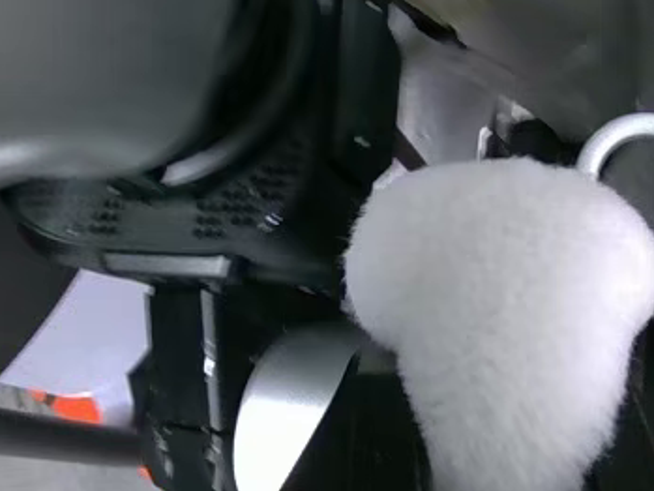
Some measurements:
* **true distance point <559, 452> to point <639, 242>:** 2.2 centimetres
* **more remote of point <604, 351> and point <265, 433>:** Point <265, 433>
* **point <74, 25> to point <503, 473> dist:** 9.7 centimetres
